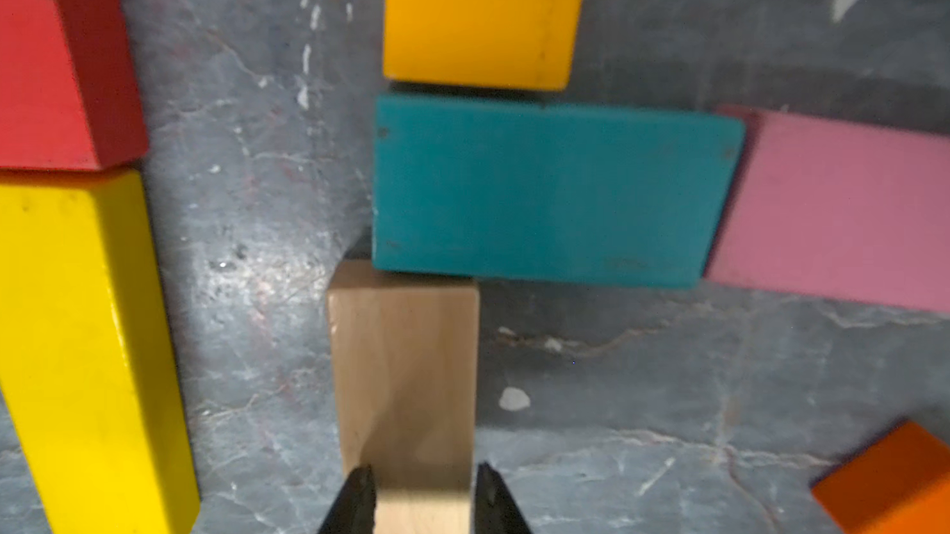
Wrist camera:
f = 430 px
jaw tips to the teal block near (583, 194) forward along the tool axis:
0.007 m
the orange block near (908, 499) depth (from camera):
0.101 m
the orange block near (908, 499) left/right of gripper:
right
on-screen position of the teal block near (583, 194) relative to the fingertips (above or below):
above
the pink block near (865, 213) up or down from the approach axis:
up
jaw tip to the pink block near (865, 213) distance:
0.095 m
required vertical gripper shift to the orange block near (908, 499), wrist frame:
down 0.007 m
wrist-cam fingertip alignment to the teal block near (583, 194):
right 0.024 m and up 0.062 m
